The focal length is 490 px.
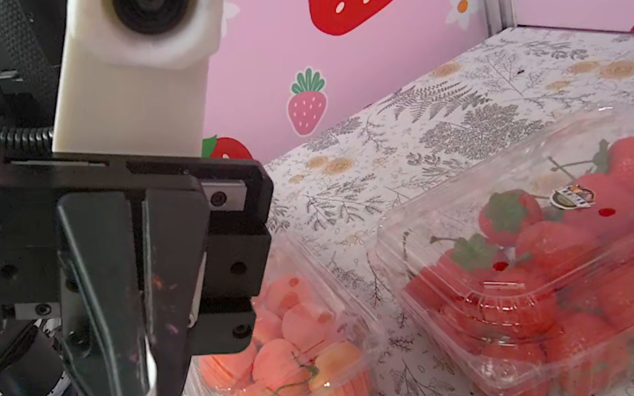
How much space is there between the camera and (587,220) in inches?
13.66

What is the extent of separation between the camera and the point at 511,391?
0.28 meters

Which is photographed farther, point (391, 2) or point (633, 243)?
point (391, 2)

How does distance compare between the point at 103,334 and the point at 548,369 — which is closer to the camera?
the point at 103,334

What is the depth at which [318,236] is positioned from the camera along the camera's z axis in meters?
0.55

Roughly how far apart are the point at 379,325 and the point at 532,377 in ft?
0.30

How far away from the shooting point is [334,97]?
834 mm

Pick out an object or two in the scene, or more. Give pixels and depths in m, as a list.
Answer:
- strawberry lid (568, 196): 0.333 m

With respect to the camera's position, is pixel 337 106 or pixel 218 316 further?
pixel 337 106

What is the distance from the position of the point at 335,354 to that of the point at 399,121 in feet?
1.46

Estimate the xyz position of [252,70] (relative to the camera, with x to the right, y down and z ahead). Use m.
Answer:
(-0.105, -0.180, 0.758)

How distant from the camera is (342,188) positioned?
618mm

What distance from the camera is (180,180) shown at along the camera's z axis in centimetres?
15.2

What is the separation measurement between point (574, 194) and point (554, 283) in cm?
5.2

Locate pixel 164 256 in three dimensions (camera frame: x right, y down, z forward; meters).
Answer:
(-0.045, 0.016, 0.136)

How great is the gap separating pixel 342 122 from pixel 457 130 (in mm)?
248

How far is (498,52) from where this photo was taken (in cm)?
79.3

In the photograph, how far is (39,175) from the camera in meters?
0.14
